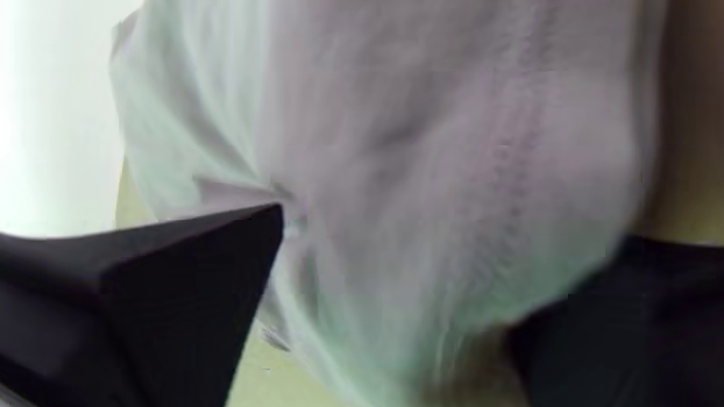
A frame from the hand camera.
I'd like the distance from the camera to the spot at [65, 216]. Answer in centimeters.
about 62.8 centimeters

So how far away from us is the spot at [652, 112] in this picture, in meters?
about 0.067 meters

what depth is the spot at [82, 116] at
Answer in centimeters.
about 40.3 centimeters

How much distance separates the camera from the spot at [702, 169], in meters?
about 0.063 meters

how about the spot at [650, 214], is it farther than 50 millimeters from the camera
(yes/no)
yes

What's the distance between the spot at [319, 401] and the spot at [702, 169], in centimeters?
about 22.2 centimeters

